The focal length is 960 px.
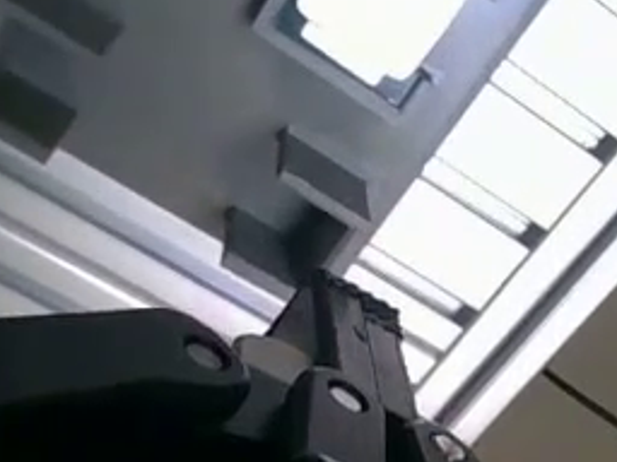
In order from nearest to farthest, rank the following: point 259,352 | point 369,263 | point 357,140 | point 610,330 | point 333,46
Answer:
point 259,352, point 333,46, point 357,140, point 369,263, point 610,330

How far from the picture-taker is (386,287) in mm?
356

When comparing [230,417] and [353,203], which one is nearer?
[230,417]

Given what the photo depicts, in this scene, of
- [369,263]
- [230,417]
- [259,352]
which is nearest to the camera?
[230,417]

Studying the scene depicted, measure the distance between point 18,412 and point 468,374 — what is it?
304mm

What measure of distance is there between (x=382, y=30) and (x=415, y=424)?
0.633ft

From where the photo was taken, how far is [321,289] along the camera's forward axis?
0.510 ft

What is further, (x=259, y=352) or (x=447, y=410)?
(x=447, y=410)

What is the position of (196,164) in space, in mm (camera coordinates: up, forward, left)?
(22, 330, 38)

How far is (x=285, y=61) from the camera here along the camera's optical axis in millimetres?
315

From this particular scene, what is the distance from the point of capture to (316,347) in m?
0.140

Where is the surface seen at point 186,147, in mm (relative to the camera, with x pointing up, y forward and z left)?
(27, 327, 41)

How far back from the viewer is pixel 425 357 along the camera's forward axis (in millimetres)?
369

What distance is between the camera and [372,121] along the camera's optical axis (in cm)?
32.3

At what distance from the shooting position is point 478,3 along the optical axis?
307 millimetres

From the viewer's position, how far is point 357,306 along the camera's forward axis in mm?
157

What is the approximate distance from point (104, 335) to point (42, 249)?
260 mm

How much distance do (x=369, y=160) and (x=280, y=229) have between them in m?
0.040

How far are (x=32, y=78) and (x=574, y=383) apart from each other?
1156 millimetres

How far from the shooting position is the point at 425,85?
12.20 inches

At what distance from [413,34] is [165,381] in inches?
8.58

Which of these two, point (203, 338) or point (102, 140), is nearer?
point (203, 338)

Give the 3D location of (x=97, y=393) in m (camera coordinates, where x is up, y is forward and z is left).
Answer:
(-0.016, 0.091, 0.020)
